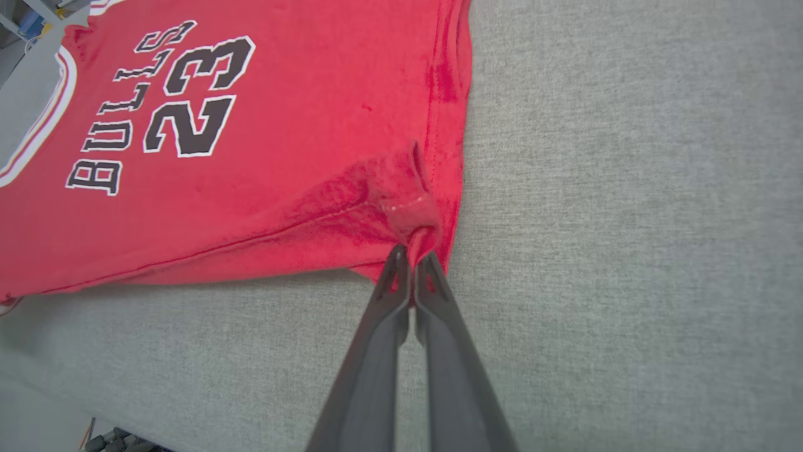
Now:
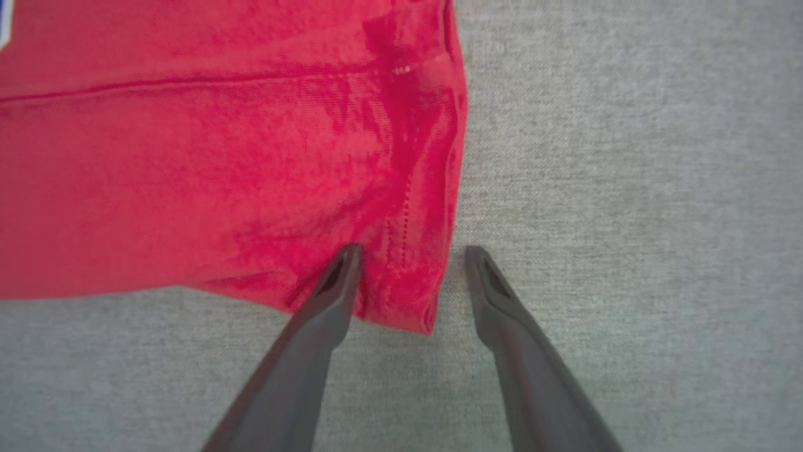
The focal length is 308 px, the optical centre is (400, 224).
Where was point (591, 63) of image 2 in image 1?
[564, 64]
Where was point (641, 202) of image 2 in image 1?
[615, 144]
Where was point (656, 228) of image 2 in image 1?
[631, 161]
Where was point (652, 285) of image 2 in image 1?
[636, 205]
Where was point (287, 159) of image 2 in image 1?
[369, 131]
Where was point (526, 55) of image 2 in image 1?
[519, 65]
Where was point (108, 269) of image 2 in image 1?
[255, 197]
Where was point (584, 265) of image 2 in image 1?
[573, 190]
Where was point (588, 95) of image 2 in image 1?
[563, 82]
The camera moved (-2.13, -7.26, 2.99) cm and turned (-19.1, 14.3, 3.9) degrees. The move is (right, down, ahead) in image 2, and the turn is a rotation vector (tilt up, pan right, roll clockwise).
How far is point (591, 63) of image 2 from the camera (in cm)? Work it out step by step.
Match in image 1: (564, 64)
Lens distortion: small
With the camera's turn undone = (564, 64) rotated by (19.1, -14.3, -3.9) degrees = (488, -83)
Disparity in y = -83 - 63 = -146 px
Pixels from centre = -83 - 224 = -307 px
Depth = (focal length * move down - pixels from centre * move ahead) / disparity = (308 * (-7.26) - (-307) * 2.99) / (-146) = (-2236.08 - (-917.93)) / (-146) = -1318.15 / (-146) = 9.0 cm
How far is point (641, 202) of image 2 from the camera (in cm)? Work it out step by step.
Match in image 1: (615, 144)
Lens distortion: small
With the camera's turn undone = (615, 144) rotated by (19.1, -14.3, -3.9) degrees = (529, 26)
Disparity in y = 26 - 202 = -176 px
Pixels from centre = 26 - 224 = -198 px
Depth = (focal length * move down - pixels from centre * move ahead) / disparity = (308 * (-7.26) - (-198) * 2.99) / (-176) = (-2236.08 - (-592.02)) / (-176) = -1644.06 / (-176) = 9.3 cm
